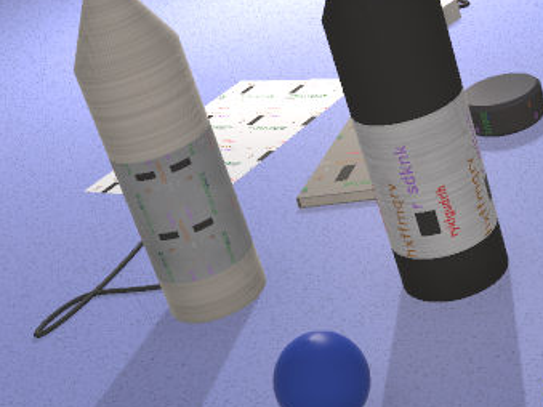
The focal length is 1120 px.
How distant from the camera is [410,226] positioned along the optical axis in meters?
0.85

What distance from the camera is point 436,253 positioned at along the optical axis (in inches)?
33.58

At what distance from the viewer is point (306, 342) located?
0.76m

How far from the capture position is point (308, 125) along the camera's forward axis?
129.2 centimetres

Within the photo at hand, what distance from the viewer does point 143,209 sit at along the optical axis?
92.6 cm

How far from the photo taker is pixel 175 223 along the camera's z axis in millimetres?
923

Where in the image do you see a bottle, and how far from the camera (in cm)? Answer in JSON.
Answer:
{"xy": [410, 112], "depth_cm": 80.3}

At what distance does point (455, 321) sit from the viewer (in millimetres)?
844
